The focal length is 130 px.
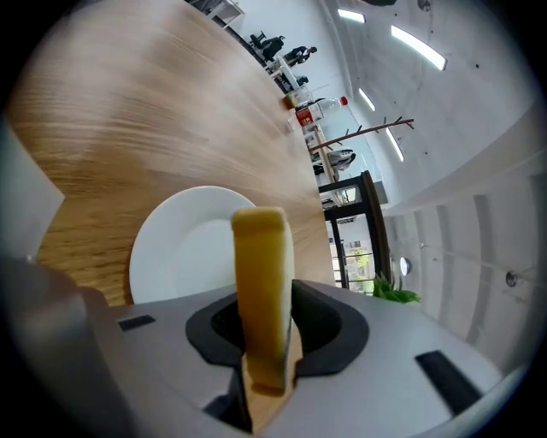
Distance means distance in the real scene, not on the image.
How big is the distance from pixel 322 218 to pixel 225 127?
463 mm

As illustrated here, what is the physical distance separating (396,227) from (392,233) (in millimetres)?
312

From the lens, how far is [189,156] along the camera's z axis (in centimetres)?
10.5

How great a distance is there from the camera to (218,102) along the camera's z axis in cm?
14.5

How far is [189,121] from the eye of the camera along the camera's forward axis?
10.6 cm

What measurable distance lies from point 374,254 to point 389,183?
4811 millimetres

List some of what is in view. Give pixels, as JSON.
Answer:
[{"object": "white plate", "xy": [175, 252]}]

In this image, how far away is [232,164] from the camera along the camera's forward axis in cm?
15.4

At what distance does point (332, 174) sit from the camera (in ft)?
4.928

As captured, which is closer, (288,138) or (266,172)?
(266,172)

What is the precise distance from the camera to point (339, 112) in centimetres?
429.6

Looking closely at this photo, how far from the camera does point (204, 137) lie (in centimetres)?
12.2

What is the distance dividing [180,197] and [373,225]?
70.9cm

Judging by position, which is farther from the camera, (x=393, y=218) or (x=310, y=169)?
(x=393, y=218)

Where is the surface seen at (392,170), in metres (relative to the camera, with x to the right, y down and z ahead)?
(4.044, -1.643, 3.478)

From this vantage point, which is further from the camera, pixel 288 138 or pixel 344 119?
pixel 344 119

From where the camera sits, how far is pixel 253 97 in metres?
0.238

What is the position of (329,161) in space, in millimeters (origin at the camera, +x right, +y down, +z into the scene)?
(819, -881, 1847)
